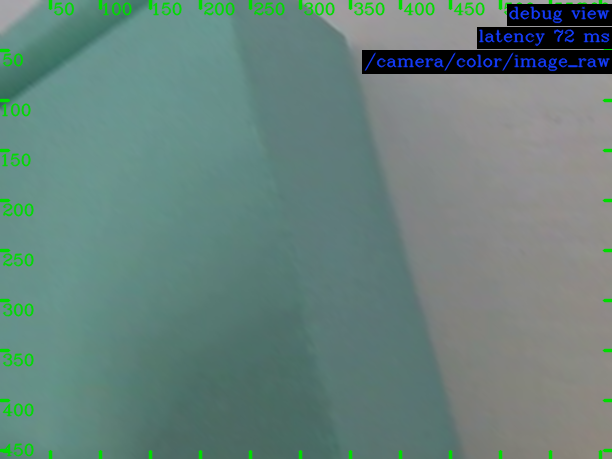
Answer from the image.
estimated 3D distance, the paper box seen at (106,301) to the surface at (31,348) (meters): 0.016
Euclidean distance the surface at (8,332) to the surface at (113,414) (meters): 0.023
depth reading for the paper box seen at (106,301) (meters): 0.090
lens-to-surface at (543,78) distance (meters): 0.101
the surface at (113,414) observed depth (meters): 0.088
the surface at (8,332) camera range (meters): 0.100
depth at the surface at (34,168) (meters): 0.100
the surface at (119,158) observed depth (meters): 0.091
